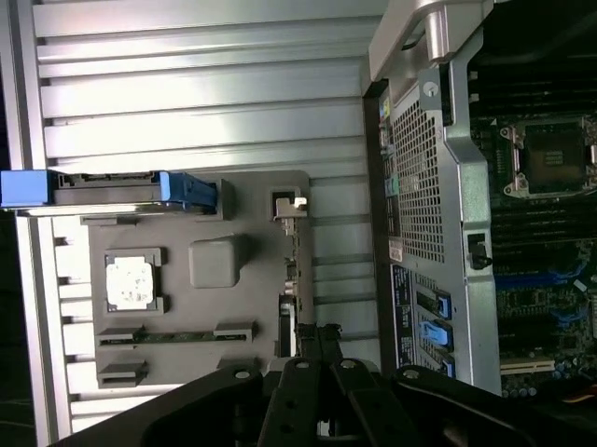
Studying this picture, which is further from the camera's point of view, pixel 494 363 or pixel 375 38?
pixel 375 38

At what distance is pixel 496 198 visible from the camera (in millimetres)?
353

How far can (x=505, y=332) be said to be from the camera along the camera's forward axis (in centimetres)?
35.7

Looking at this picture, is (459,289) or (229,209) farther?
(229,209)

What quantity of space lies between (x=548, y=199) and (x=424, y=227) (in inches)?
7.18

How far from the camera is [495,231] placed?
1.157 feet

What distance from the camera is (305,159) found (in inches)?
14.56

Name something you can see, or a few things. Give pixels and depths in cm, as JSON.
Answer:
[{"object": "case wall", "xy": [420, 185], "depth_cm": 26.4}, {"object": "tray", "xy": [252, 299], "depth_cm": 36.8}, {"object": "gpu", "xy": [289, 279], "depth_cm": 28.5}]

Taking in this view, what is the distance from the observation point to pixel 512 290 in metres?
0.35

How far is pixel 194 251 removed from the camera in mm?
224

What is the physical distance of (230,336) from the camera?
0.34 m

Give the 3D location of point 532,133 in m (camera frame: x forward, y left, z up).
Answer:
(0.351, -0.226, 0.091)

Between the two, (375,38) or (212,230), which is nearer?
(375,38)

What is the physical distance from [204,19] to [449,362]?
1.230 feet

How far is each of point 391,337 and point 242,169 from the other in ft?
0.73

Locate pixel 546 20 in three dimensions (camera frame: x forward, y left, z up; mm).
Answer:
(277, -189, 158)

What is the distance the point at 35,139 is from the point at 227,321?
0.27 m

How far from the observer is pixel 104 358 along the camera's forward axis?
36.3cm
